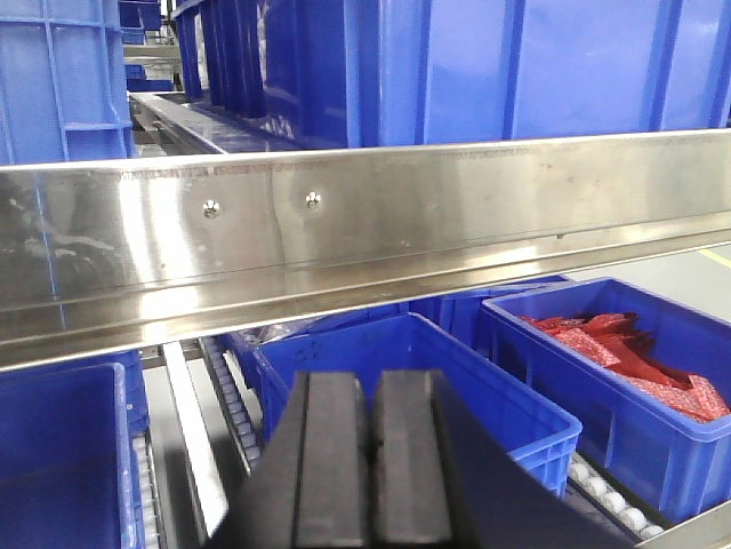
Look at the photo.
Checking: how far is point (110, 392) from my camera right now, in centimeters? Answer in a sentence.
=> Point (110, 392) sits 83.6 centimeters from the camera.
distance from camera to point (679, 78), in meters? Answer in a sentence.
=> The depth of point (679, 78) is 0.459 meters.
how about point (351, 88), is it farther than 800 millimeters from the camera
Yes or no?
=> no
